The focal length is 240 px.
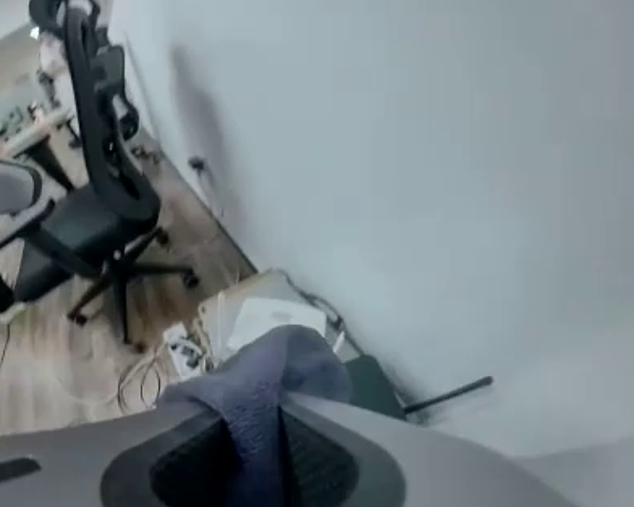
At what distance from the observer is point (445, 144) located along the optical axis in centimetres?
22.6

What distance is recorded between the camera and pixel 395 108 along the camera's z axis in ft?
0.809

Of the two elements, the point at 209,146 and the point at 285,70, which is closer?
the point at 285,70

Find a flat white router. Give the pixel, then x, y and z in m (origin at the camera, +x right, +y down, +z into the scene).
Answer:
[264,320], at (-0.100, 0.132, 0.457)

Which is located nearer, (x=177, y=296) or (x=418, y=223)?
(x=418, y=223)

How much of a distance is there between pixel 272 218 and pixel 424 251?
420 millimetres

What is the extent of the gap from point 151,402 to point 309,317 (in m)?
0.695

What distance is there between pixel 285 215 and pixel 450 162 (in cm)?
39.5

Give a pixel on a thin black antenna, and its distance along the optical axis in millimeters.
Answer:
(448,396), 310 millimeters

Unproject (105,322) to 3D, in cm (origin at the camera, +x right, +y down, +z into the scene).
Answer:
(-92.8, 30.1, 80.2)

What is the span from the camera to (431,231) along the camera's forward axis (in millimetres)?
290

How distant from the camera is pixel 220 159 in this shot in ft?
2.402

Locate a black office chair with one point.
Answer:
(102,207)

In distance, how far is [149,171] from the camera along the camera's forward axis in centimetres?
167.1

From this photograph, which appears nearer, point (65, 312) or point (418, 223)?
point (418, 223)

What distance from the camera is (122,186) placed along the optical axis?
1.928 feet

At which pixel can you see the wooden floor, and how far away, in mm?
(47, 330), 710 mm

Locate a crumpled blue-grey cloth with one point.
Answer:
[259, 401]

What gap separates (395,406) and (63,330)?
4.514ft

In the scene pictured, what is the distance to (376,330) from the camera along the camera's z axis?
0.473 meters

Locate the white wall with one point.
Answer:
(466,104)

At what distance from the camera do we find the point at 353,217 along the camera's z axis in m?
0.392

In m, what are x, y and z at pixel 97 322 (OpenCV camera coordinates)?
(-0.979, 0.305, 0.796)
